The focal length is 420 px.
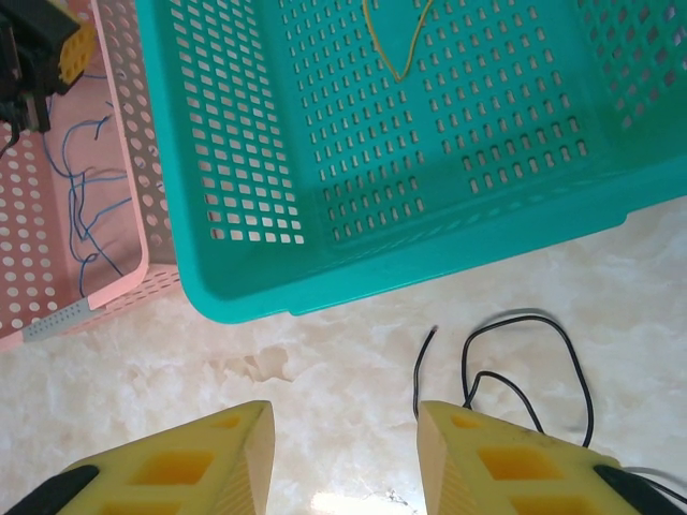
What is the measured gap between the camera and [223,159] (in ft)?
0.853

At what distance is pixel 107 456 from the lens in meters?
0.068

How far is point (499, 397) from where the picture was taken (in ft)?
0.828

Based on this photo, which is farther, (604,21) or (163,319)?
(163,319)

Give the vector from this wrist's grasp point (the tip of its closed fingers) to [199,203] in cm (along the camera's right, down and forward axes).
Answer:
(-8.1, -6.8, 14.1)

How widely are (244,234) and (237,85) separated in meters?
0.113

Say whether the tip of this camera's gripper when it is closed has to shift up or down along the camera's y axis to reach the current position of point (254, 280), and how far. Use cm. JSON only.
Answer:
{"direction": "up", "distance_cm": 2.5}

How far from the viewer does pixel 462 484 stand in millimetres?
62

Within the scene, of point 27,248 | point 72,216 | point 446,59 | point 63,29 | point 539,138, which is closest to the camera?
point 539,138

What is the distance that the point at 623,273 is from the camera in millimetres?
230

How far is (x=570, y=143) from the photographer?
0.791 ft

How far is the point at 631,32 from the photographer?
0.643ft

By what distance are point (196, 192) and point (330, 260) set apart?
0.334ft

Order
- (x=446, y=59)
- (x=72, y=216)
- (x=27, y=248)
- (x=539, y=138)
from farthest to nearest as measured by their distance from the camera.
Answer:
(x=72, y=216), (x=27, y=248), (x=446, y=59), (x=539, y=138)

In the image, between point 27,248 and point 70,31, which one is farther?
point 27,248

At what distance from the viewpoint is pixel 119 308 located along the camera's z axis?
363mm

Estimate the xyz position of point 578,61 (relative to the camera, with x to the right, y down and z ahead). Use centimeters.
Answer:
(13.5, -11.5, 24.0)

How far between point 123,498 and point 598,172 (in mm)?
261

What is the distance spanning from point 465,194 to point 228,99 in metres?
0.167

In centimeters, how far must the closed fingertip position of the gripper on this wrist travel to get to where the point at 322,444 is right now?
22.7

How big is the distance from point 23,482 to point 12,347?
0.215 metres

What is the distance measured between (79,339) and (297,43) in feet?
1.141

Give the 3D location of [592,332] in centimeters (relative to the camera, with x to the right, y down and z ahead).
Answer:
(13.9, 3.9, 23.5)

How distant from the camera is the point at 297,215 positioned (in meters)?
0.300

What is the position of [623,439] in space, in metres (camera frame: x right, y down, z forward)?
(0.150, 0.096, 0.225)

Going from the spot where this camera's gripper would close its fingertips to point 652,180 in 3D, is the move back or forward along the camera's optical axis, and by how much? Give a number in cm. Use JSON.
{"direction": "forward", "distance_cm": 4.7}
